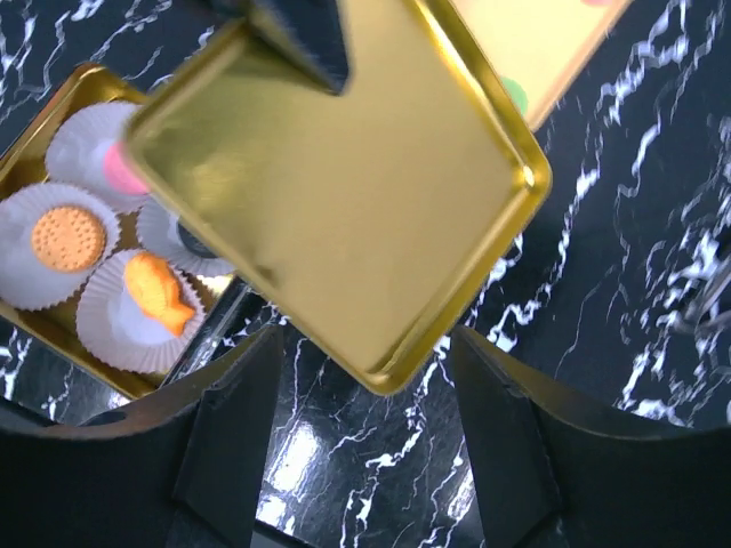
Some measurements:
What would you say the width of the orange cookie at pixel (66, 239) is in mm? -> 52
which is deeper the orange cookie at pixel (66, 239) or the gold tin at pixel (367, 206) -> orange cookie
